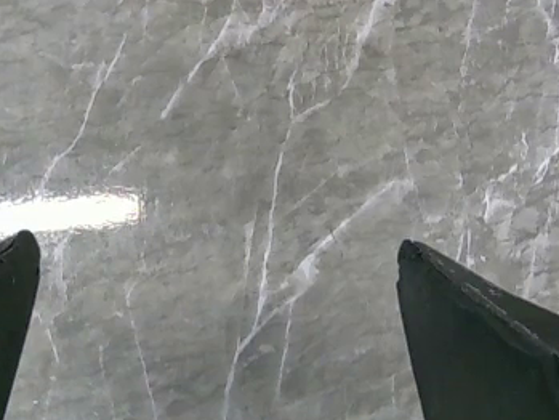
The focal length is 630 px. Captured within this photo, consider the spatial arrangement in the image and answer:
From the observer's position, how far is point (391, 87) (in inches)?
16.66

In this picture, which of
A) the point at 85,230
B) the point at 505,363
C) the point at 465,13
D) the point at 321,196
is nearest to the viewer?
the point at 505,363

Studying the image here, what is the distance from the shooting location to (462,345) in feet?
0.361

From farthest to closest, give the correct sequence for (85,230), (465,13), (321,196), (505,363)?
(465,13) > (321,196) > (85,230) > (505,363)

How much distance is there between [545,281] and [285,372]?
0.619ft

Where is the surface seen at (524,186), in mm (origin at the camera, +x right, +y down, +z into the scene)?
(167, -16, 439)

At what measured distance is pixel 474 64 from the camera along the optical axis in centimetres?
44.0

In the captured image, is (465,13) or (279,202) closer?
(279,202)

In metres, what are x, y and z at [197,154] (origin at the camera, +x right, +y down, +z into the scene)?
(-0.051, -0.035, 0.388)

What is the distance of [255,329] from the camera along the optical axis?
38.7 cm

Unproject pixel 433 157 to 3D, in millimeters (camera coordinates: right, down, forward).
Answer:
(102, -35, 425)

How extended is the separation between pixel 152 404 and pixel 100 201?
0.124 meters

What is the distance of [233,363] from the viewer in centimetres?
38.2

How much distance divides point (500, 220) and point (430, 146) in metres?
0.069

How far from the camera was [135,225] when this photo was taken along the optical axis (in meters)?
0.376

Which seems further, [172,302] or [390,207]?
[390,207]

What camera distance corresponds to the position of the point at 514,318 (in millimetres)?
99

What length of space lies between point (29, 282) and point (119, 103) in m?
0.255

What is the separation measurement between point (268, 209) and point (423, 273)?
0.266m

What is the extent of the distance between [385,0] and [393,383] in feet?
0.833

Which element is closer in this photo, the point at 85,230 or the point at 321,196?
the point at 85,230

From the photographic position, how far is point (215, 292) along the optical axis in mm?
383

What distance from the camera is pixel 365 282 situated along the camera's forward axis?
406 millimetres
